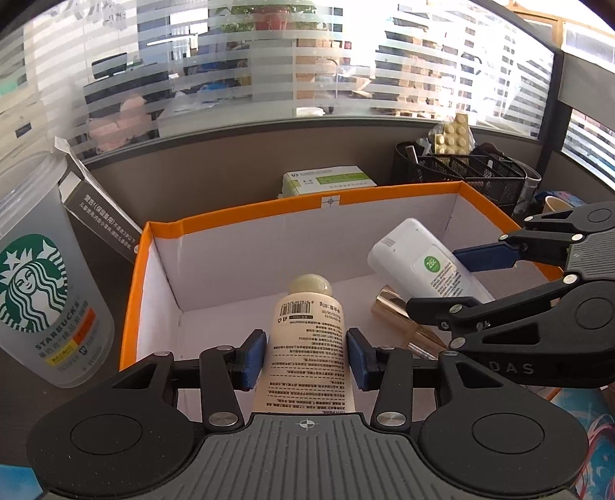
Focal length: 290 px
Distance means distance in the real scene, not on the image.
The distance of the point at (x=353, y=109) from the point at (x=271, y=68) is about 107mm.
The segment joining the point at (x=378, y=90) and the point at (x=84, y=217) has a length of 328mm.
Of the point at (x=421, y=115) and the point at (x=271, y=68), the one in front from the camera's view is the point at (x=271, y=68).
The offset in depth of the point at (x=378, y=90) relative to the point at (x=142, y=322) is 142mm.
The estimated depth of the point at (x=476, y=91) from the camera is 310mm.
